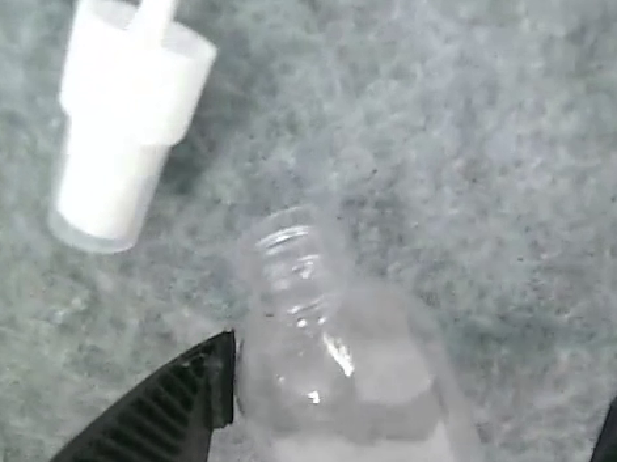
What is the depth value of the uncapped bottle near (347, 390)? Spell it out. One hundred thirty millimetres.
At what distance from the camera does the spot at (167, 213) appear? Spell it out. One hundred twenty-nine millimetres.
Which is the more distant of the spot at (228, 394) and the spot at (603, 374)? The spot at (603, 374).
Nearer to camera: the spot at (397, 8), or the spot at (267, 289)? The spot at (397, 8).
300 millimetres: is the spot at (431, 250) farther than that from the camera? Nope.
How long would a straight line from the uncapped bottle near (347, 390) to the spot at (167, 213) be? Spell it out. Fifty-six millimetres.
Give the depth of the spot at (379, 351) relative to the camera. Spell it out. One hundred thirty millimetres.
